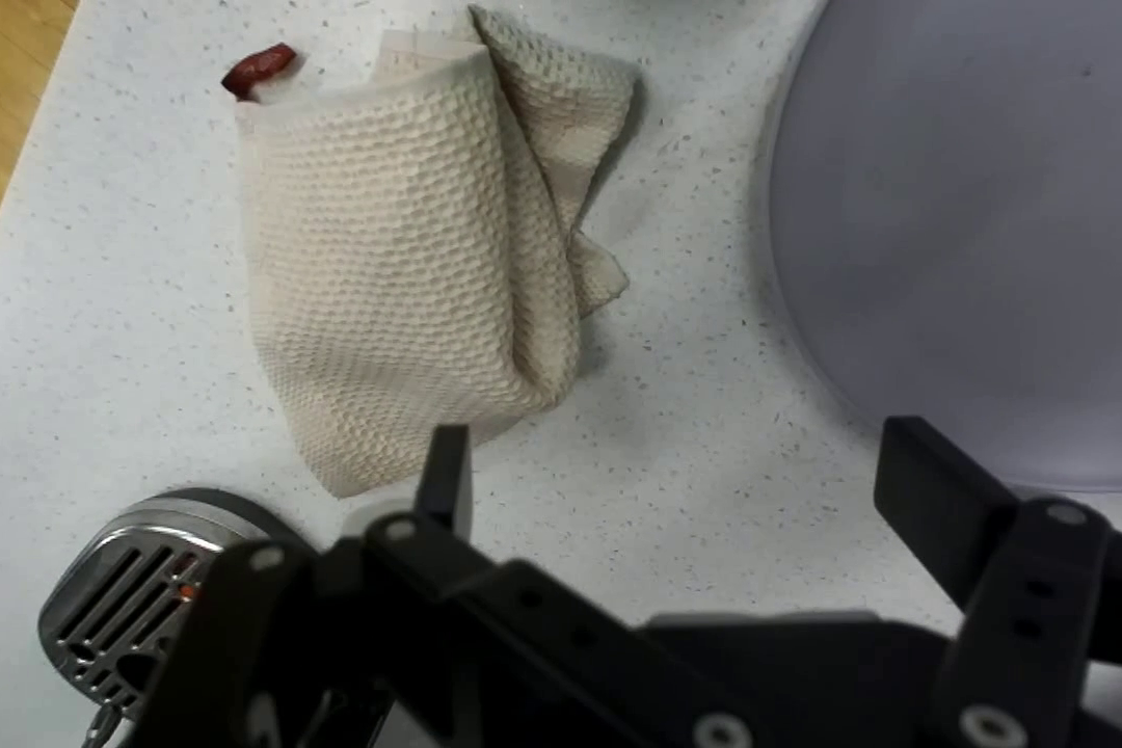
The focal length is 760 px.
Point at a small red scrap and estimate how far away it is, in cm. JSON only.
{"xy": [260, 70], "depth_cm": 28.6}
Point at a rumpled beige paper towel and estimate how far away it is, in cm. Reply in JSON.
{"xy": [390, 261], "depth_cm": 25.5}
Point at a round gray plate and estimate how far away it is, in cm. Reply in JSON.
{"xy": [982, 229], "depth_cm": 28.0}
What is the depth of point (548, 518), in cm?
39.1
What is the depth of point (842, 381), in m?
0.309
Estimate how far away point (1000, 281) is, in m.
0.288
